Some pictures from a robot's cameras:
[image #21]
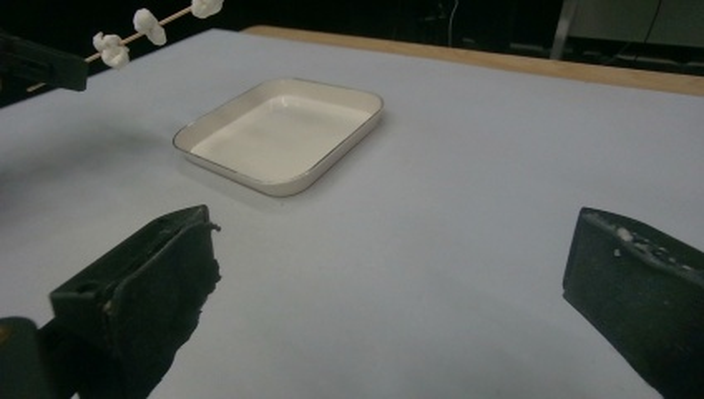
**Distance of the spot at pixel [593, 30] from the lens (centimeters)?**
about 140.1cm

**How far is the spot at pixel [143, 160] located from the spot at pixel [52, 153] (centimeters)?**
about 11.4cm

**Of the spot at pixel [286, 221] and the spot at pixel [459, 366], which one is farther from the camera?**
the spot at pixel [286, 221]

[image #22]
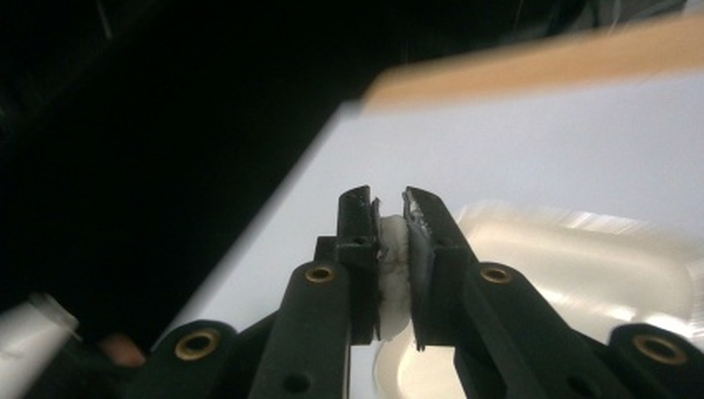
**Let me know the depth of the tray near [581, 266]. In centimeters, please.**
about 21.9cm

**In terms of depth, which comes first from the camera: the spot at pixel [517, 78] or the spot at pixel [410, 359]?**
the spot at pixel [410, 359]

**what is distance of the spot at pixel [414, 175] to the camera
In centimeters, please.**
about 38.8cm

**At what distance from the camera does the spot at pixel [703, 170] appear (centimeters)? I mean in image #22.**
about 21.1cm

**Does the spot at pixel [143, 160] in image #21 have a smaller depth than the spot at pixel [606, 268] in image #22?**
no

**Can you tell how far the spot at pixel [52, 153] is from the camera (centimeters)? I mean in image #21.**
about 35.8cm

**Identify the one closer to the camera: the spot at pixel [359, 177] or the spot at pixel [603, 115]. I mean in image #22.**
the spot at pixel [603, 115]

